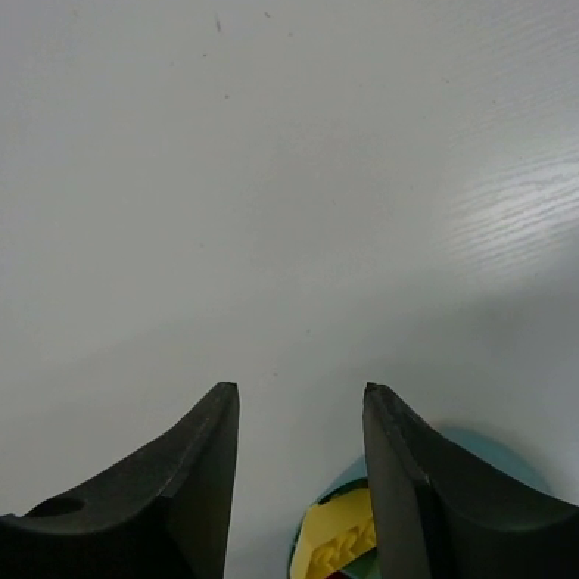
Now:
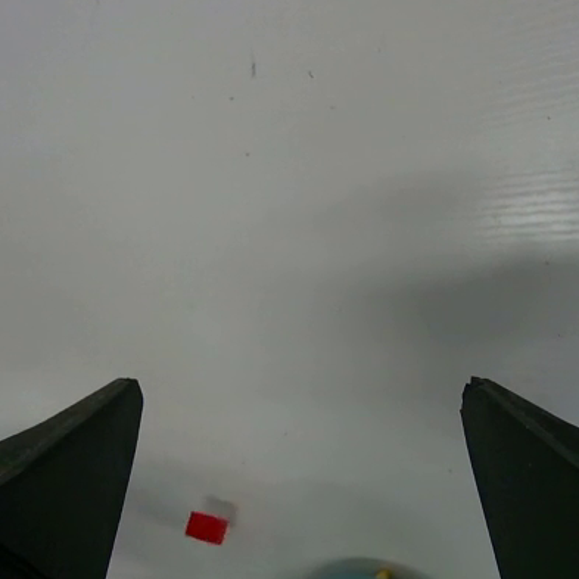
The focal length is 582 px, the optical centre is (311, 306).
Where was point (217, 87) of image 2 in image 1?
[190, 49]
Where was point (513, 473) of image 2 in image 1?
on the gripper
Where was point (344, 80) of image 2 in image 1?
[295, 9]
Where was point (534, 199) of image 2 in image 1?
[471, 53]
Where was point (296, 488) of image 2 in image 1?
[330, 380]
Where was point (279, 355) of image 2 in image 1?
[289, 261]
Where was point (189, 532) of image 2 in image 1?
hidden
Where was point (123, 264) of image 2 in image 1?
[133, 229]
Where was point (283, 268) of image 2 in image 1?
[277, 182]
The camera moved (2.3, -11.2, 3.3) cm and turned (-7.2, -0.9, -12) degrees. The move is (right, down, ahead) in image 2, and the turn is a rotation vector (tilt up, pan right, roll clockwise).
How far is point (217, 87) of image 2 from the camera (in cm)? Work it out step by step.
Same point in image 1: (190, 49)
Lens distortion: small
Without the rotation = (190, 49) rotated by (7.2, 0.9, 12) degrees = (259, -63)
Parallax in y = -63 - 87 = -150 px
Pixels from centre = -63 - 306 = -369 px
Depth = (focal length * move down - pixels from centre * move ahead) / parallax = (582 * (-11.2) - (-369) * 3.3) / (-150) = (-6518.4 - (-1217.7)) / (-150) = -5300.7 / (-150) = 35.3 cm
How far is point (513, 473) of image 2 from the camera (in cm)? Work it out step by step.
Same point in image 1: it moves with the camera, so can't triangulate
Depth: about 11.4 cm
